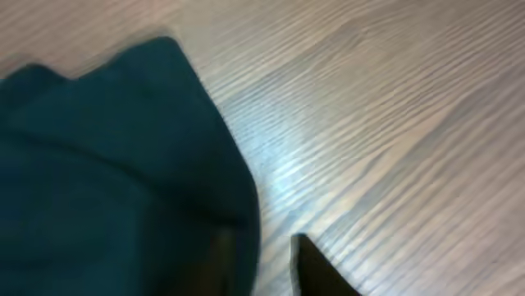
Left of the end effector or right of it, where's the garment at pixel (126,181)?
left
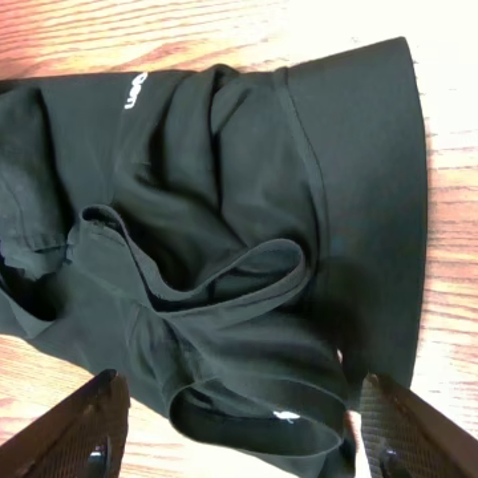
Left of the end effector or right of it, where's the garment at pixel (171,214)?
left
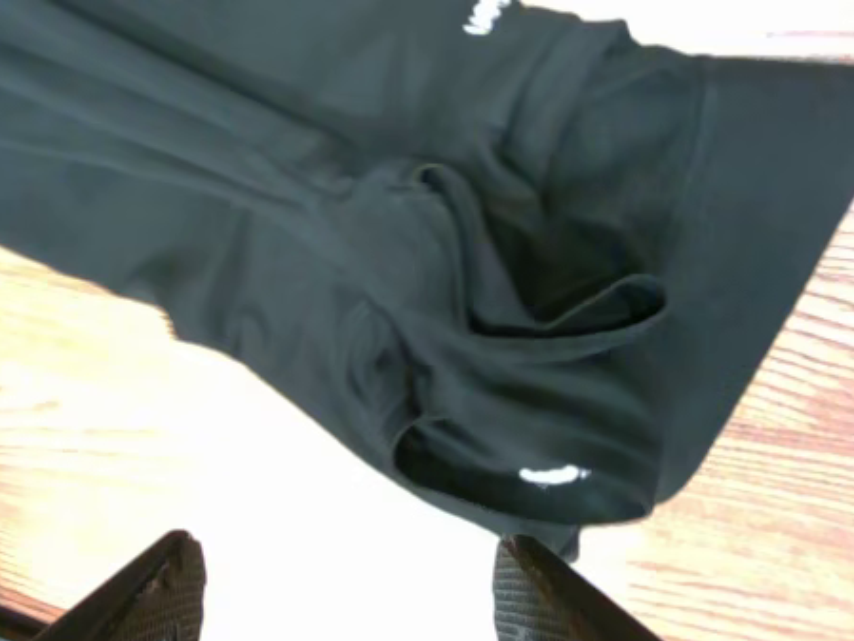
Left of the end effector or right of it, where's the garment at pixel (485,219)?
right
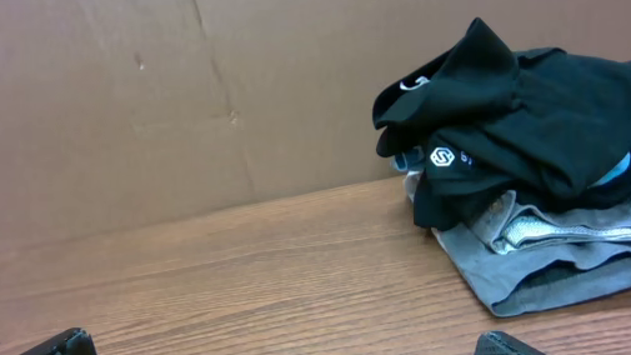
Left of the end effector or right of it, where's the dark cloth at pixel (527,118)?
right
